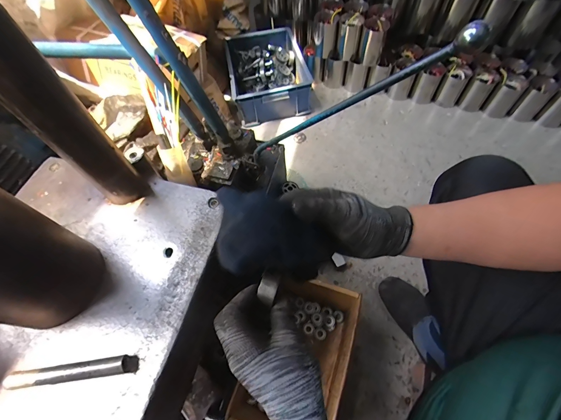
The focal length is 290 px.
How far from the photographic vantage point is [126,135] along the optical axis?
620 millimetres

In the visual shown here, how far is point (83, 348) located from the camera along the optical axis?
0.372 metres

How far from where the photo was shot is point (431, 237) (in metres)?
0.338

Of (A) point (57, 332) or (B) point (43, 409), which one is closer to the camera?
(B) point (43, 409)

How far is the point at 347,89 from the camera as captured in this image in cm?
119.1

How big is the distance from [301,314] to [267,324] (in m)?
0.457

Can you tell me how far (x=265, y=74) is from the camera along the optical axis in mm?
1119

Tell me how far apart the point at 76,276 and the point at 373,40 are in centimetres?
108.9

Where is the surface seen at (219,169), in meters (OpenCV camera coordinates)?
(-0.129, -0.086, 0.603)

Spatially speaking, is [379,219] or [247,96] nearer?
[379,219]

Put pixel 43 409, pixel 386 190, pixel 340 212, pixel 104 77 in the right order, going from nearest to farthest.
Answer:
pixel 340 212 → pixel 43 409 → pixel 104 77 → pixel 386 190

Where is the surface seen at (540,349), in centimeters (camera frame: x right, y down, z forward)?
(29.5, 15.8, 32.6)

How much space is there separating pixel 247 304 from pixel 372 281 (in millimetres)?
570

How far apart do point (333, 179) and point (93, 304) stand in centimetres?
78.5

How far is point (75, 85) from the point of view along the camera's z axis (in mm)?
780

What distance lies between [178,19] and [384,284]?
1053 millimetres

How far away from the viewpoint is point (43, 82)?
310mm

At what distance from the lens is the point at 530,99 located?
3.243 feet

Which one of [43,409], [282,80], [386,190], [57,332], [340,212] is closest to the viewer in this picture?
[340,212]

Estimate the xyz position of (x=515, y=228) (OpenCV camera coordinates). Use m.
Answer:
(0.273, 0.021, 0.333)

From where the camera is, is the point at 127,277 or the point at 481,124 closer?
the point at 127,277

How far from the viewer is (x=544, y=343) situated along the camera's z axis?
0.336 meters

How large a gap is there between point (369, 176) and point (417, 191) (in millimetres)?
164
